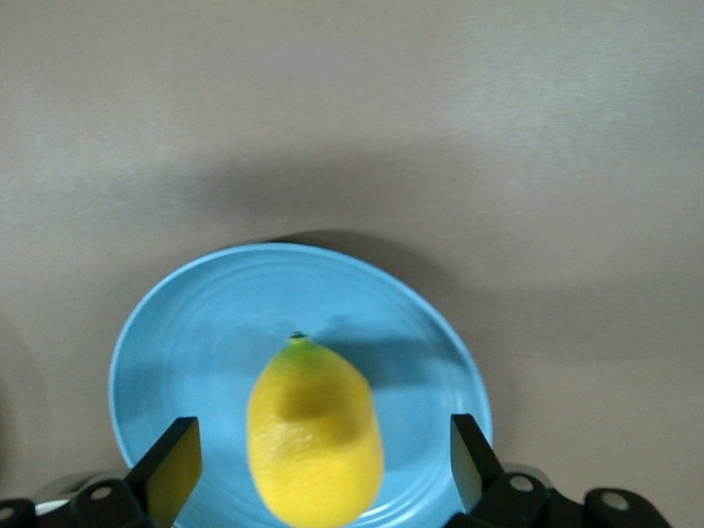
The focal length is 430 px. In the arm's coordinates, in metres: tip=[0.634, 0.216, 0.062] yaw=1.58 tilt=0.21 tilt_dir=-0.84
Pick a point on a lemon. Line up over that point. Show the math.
Lemon: pixel (314, 439)
Spot straight below the gripper: (335, 394)
Offset right in the picture ≈ -0.006 m
Offset up in the picture ≈ -0.012 m
Picture right, in the arm's axes = (cos(yaw), sin(yaw)) = (cos(1.58), sin(1.58)) = (-0.009, 1.000)
Picture up, in the arm's axes = (-sin(yaw), cos(yaw)) = (-1.000, -0.009)
Move = offset right · picture right + offset up · picture up = -0.006 · (-0.009, 1.000) + (-0.012) · (-1.000, -0.009) = (0.012, -0.006) m
Goal = tip + move = (0.634, 0.216) + (0.012, -0.006) = (0.646, 0.210) m
Length of the move = √(0.012² + (-0.006)²) = 0.013 m
Lined up before the move (within 0.02 m)? 0.013 < 0.02, so yes
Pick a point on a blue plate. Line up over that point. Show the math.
Blue plate: pixel (196, 343)
Spot straight below the gripper: (335, 394)
Offset right in the picture ≈ -0.084 m
Offset up in the picture ≈ 0.002 m
Picture right, in the arm's axes = (cos(yaw), sin(yaw)) = (cos(1.58), sin(1.58)) = (-0.009, 1.000)
Picture up, in the arm's axes = (-sin(yaw), cos(yaw)) = (-1.000, -0.009)
Move = offset right · picture right + offset up · picture up = -0.084 · (-0.009, 1.000) + 0.002 · (-1.000, -0.009) = (-0.001, -0.084) m
Goal = tip + move = (0.634, 0.216) + (-0.001, -0.084) = (0.633, 0.132) m
Length of the move = √((-0.001)² + (-0.084)²) = 0.084 m
Lined up before the move (within 0.02 m)? 0.084 ≥ 0.02, so no
